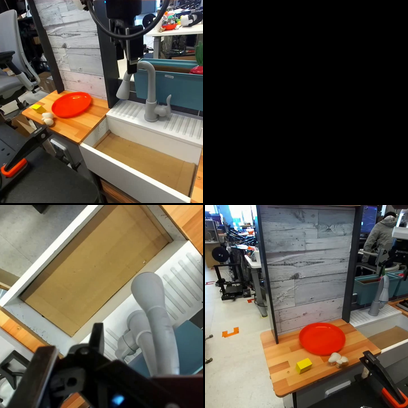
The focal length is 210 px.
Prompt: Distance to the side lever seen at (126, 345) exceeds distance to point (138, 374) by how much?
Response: 23.2 cm

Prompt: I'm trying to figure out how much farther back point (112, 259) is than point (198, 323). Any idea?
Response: 9.6 cm

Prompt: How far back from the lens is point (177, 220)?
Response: 32.9 cm

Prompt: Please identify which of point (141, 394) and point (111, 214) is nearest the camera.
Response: point (141, 394)

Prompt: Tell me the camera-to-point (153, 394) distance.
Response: 7.3 cm

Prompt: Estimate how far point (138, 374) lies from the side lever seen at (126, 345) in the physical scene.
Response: 23.6 cm

